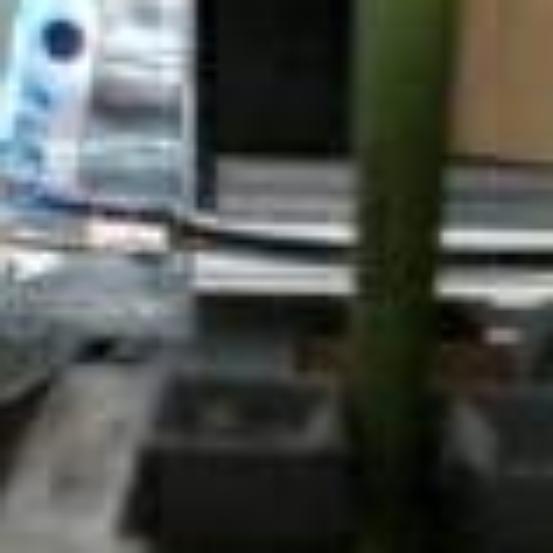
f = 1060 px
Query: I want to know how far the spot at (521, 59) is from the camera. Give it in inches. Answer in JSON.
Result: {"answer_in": 44.0}
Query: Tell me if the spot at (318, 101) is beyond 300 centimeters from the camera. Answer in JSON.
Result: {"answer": false}
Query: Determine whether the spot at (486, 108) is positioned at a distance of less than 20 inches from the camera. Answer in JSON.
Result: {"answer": false}
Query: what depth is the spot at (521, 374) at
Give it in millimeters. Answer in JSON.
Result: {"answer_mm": 1648}
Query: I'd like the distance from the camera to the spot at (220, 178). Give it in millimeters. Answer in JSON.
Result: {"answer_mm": 547}
